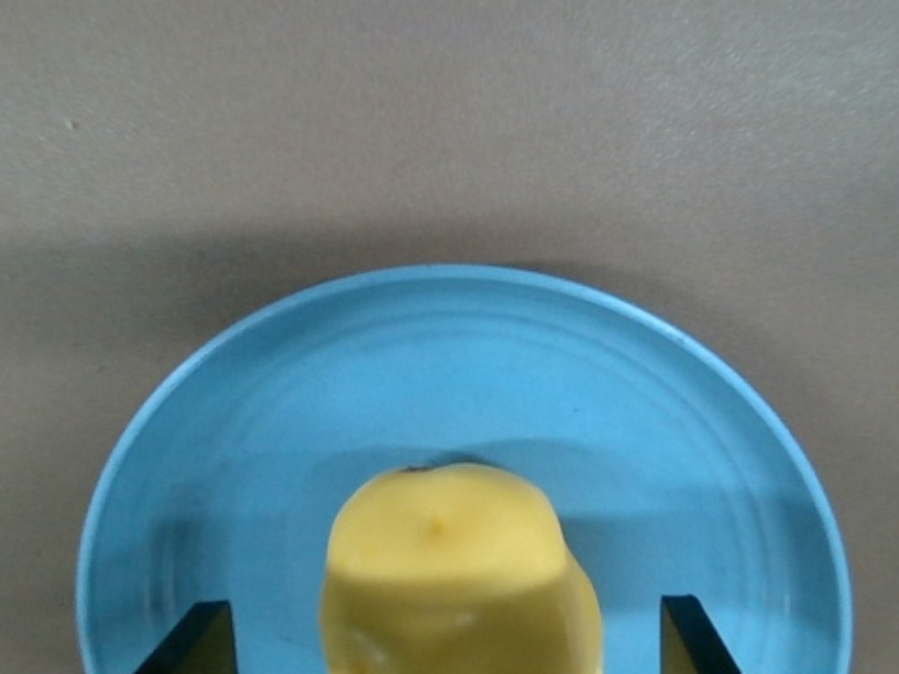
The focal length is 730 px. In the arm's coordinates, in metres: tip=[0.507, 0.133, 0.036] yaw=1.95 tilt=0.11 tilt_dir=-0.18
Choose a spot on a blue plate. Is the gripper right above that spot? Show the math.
Blue plate: pixel (248, 412)
Where the gripper would land: (449, 620)
Gap right in the image ≈ -0.052 m
Gap up in the image ≈ 0.042 m
Image right, in the arm's axes = (cos(yaw), sin(yaw)) = (cos(1.95), sin(1.95)) = (-0.370, 0.929)
Image up, in the arm's axes = (-sin(yaw), cos(yaw)) = (-0.929, -0.370)
Move = gap right * image right + gap up * image up = -0.052 * (-0.370, 0.929) + 0.042 * (-0.929, -0.370) = (-0.020, -0.064) m
Target = tip + move = (0.507, 0.133) + (-0.020, -0.064) = (0.487, 0.069) m
Length of the move = sqrt((-0.020)^2 + (-0.064)^2) = 0.067 m
Lined up (within 0.02 m)? 0.067 >= 0.02, so no
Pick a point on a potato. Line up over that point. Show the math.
Potato: pixel (459, 624)
Where the gripper would land: (449, 620)
Gap right in the image ≈ 0.005 m
Gap up in the image ≈ 0.013 m
Image right, in the arm's axes = (cos(yaw), sin(yaw)) = (cos(1.95), sin(1.95)) = (-0.370, 0.929)
Image up, in the arm's axes = (-sin(yaw), cos(yaw)) = (-0.929, -0.370)
Move = gap right * image right + gap up * image up = 0.005 * (-0.370, 0.929) + 0.013 * (-0.929, -0.370) = (-0.014, 0.000) m
Target = tip + move = (0.507, 0.133) + (-0.014, 0.000) = (0.493, 0.133) m
Length of the move = sqrt((-0.014)^2 + 0.000^2) = 0.014 m
Lined up before the move (within 0.02 m)? 0.014 < 0.02, so yes
